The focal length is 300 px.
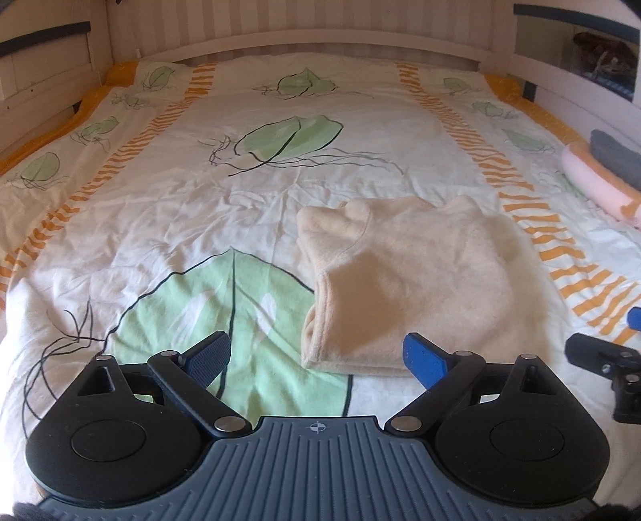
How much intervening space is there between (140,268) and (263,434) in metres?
0.32

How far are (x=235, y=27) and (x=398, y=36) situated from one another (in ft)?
2.37

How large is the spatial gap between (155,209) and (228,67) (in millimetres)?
904

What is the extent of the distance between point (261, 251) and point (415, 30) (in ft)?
4.49

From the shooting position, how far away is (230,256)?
0.32m

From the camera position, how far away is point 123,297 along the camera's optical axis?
28.2 cm

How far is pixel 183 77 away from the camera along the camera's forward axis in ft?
3.12

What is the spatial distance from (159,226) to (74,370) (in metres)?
0.25

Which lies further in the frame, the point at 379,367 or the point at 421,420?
the point at 379,367

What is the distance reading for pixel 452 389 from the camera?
7.3 centimetres

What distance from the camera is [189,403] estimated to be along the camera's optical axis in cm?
6.7

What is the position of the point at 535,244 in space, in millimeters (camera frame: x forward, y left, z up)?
(326, -298, 33)

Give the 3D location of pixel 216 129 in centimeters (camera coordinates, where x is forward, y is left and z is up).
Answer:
(67.7, 25.8, 35.7)

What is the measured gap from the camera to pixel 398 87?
946 millimetres

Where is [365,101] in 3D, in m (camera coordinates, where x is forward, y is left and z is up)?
(0.791, -0.149, 0.501)

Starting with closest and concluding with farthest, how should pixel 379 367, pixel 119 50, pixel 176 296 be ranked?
pixel 379 367, pixel 176 296, pixel 119 50

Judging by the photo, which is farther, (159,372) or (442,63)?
(442,63)

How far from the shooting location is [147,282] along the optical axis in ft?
0.97

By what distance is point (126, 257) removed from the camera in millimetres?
333

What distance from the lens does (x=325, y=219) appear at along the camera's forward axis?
306mm

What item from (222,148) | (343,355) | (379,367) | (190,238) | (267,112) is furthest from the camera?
(267,112)

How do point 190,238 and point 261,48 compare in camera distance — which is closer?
point 190,238

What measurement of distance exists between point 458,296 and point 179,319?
252 mm
